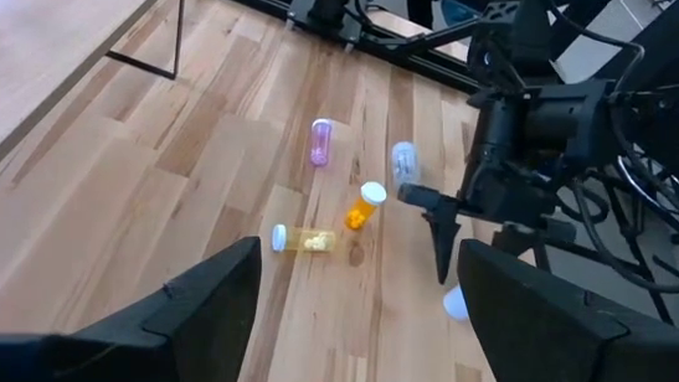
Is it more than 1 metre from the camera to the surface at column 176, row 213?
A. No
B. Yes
A
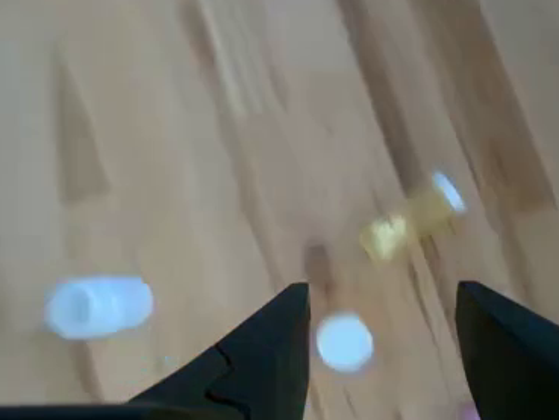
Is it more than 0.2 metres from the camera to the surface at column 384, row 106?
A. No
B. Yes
B
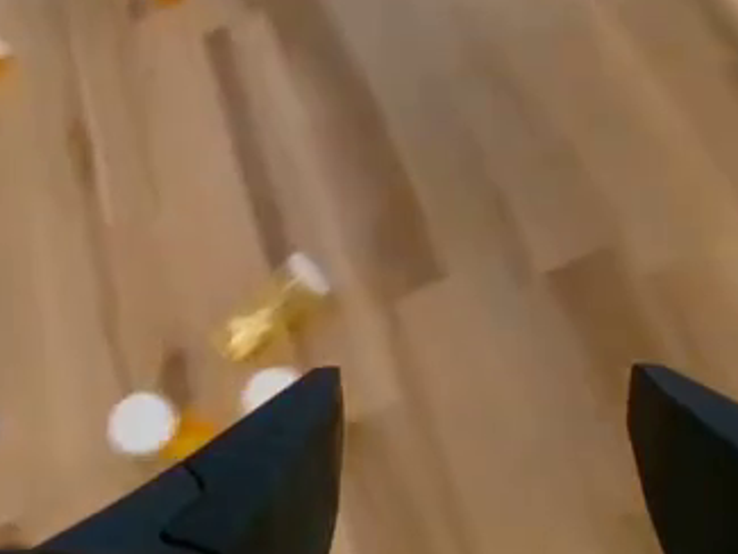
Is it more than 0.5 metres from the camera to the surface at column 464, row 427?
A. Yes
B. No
B
